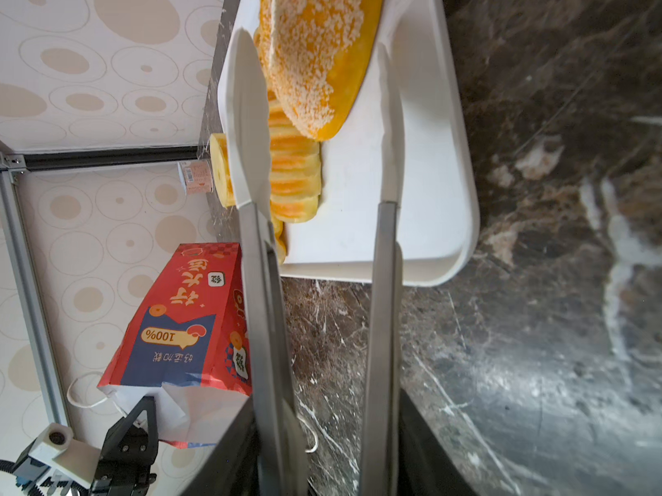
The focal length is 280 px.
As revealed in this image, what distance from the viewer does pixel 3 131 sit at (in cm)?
55.2

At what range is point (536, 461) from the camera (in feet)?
0.439

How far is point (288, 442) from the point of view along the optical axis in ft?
0.249

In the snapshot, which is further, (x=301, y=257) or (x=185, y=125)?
(x=185, y=125)

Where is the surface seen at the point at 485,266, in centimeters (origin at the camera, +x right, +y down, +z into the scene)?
(7.5, 0.8, 13.5)

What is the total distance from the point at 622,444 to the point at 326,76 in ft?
0.643

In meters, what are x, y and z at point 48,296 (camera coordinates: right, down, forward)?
(-0.674, 0.107, 0.656)

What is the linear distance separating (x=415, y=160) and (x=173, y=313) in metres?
0.380

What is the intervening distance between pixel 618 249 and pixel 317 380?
32.7 centimetres

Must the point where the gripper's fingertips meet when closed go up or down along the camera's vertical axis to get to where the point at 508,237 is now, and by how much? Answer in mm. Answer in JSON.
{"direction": "up", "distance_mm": 54}

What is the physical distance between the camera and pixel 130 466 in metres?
0.374

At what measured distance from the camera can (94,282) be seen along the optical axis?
70.1 centimetres

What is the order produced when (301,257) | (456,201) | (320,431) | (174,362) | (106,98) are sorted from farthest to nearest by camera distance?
(106,98)
(320,431)
(174,362)
(301,257)
(456,201)

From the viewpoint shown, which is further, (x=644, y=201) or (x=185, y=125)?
(x=185, y=125)

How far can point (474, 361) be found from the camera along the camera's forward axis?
0.152 meters

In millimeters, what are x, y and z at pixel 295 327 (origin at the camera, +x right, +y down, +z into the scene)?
(-49, 102, 384)

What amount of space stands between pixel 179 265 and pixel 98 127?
1.412ft

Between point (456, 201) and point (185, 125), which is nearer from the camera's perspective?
point (456, 201)

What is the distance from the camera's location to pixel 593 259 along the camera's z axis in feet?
0.329

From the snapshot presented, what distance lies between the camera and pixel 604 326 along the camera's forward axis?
0.335 feet

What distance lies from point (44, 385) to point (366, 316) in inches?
31.98

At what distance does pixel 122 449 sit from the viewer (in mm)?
373

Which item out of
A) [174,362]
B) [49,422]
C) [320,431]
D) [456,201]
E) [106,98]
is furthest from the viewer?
[49,422]

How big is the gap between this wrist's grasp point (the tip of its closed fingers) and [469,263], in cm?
9.6

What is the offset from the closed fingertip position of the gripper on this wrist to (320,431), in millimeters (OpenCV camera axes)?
(-14, 190, 294)

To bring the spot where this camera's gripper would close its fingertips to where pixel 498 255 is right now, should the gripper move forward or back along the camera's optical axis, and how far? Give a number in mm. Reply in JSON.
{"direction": "forward", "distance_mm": 34}

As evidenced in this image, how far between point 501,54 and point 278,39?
4.19 inches
